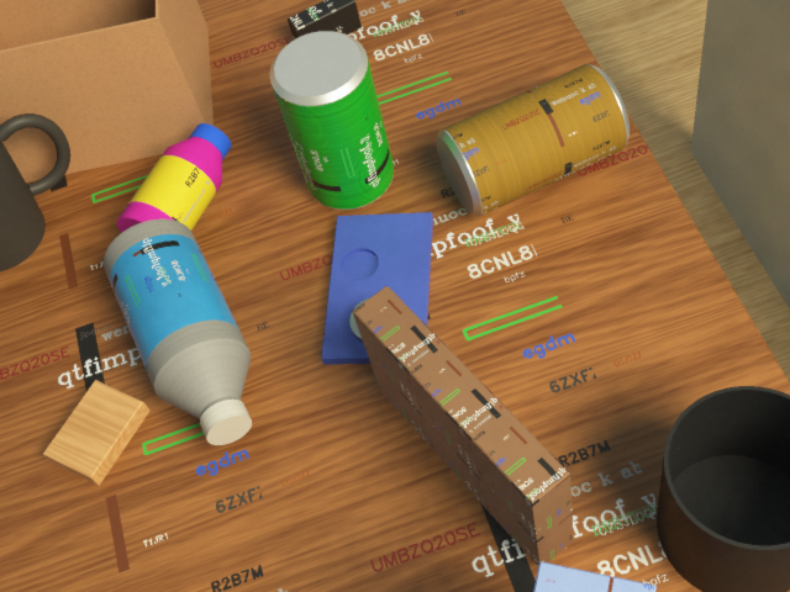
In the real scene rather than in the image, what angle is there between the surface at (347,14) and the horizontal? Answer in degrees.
Approx. 89 degrees
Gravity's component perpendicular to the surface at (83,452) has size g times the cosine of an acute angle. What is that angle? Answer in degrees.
Approx. 0 degrees
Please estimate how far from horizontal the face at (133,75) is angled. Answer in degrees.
Approx. 90 degrees
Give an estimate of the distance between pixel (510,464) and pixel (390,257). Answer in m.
Approx. 0.238 metres
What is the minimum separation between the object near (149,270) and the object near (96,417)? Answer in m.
Approx. 0.016 metres
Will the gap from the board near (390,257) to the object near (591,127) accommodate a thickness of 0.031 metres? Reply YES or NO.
NO
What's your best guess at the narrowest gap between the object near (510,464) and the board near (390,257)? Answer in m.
Approx. 0.004 metres
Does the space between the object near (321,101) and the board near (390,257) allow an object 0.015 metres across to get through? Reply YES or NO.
NO
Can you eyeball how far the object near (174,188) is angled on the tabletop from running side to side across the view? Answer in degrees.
Approx. 65 degrees
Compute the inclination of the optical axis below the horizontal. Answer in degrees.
Approx. 57 degrees
